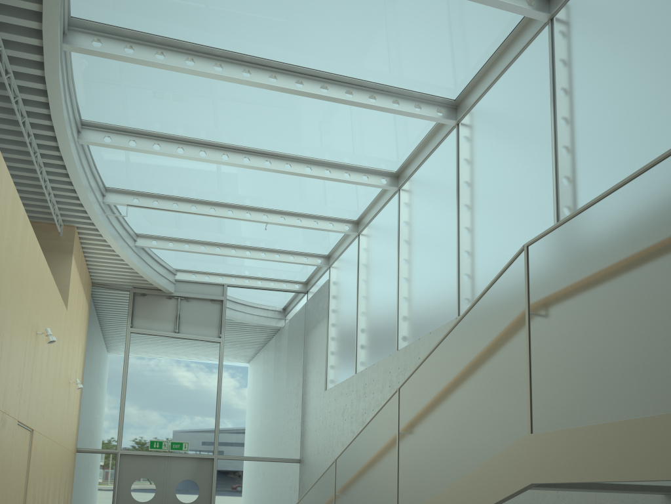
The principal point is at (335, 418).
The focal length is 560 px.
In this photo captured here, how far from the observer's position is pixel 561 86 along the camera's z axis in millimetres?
5146

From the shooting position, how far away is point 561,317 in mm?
2640

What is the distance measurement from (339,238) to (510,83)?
526cm

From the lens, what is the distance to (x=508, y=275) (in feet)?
10.1

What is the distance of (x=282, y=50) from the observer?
5966 mm

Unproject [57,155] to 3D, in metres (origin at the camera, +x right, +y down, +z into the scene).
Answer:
(-3.47, -3.30, 6.97)

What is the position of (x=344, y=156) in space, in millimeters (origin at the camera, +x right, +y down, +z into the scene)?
(128, -3779, 8029)

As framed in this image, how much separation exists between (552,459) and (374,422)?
2.24 m

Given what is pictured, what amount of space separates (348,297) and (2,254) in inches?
253

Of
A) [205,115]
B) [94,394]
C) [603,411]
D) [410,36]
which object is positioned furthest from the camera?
[94,394]

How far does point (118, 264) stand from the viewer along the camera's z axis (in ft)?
35.3

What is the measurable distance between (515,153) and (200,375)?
27.4ft

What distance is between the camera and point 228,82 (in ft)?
21.1

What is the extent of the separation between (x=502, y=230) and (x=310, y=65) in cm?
284

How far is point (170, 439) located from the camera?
1194 centimetres

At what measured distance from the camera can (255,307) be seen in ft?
42.4

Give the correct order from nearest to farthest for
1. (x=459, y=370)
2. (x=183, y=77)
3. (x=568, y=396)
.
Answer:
(x=568, y=396), (x=459, y=370), (x=183, y=77)

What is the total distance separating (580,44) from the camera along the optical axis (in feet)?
16.2

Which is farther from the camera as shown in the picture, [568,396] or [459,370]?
[459,370]

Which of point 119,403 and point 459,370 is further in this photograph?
point 119,403

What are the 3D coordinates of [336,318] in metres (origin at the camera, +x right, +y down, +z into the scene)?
(0.02, -2.00, 11.09)

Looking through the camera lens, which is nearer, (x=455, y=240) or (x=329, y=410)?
(x=455, y=240)

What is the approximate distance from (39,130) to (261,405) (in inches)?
281
